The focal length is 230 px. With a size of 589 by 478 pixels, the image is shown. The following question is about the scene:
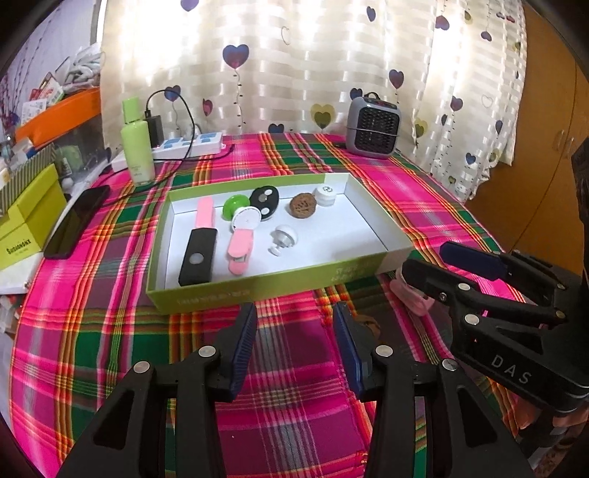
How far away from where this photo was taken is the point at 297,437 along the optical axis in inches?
4.43

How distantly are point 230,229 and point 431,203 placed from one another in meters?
0.330

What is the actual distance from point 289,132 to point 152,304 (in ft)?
1.739

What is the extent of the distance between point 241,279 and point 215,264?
6.4 cm

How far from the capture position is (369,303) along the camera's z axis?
19.3 centimetres

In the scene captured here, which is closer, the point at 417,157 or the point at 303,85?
the point at 303,85

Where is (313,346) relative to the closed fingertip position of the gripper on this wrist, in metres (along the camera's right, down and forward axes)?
(0.014, 0.039, 0.032)

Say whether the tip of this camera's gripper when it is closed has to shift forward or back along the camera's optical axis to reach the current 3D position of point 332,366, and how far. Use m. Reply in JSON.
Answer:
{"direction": "forward", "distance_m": 0.021}

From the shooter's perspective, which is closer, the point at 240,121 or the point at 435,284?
the point at 435,284

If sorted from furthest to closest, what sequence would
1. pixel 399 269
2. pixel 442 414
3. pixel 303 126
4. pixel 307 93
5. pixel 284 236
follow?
pixel 303 126
pixel 307 93
pixel 284 236
pixel 399 269
pixel 442 414

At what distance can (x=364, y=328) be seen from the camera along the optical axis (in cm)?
9.2

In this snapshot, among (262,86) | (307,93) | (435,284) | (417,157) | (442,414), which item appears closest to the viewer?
(442,414)

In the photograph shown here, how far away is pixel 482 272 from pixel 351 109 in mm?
408

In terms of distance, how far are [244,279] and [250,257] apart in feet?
0.204

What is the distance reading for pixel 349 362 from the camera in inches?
3.16

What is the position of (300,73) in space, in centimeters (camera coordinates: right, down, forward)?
(1.4, -44.6, 44.5)

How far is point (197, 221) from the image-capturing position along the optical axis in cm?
22.1

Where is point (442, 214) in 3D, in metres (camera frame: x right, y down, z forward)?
(0.248, -0.061, 0.319)

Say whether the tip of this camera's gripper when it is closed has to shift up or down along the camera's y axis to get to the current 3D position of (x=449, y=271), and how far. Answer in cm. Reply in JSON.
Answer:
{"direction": "up", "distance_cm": 2.3}

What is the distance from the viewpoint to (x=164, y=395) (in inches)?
2.42

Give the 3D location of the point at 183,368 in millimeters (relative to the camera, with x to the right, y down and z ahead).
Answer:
(-39, 41, 65)

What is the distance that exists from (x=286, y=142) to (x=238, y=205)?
0.302 metres

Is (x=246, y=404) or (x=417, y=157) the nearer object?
(x=246, y=404)

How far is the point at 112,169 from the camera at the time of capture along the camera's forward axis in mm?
368

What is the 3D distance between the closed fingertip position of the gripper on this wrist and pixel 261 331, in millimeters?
54

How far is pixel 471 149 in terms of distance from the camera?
2.057 ft

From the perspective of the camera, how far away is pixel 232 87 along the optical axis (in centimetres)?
42.4
